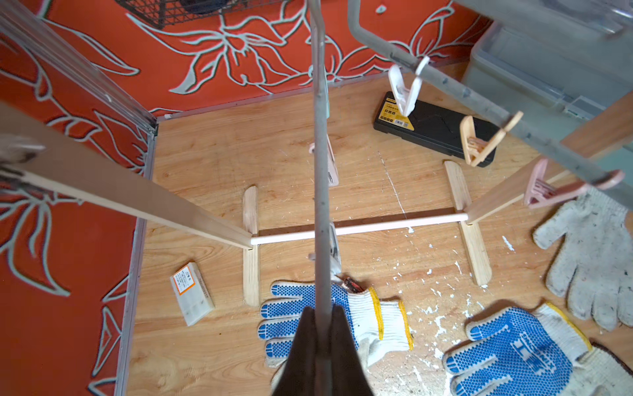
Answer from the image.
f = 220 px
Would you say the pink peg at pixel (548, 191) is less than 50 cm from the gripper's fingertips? Yep.
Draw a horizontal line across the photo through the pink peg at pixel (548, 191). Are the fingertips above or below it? Below.
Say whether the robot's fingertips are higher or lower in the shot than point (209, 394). Higher.
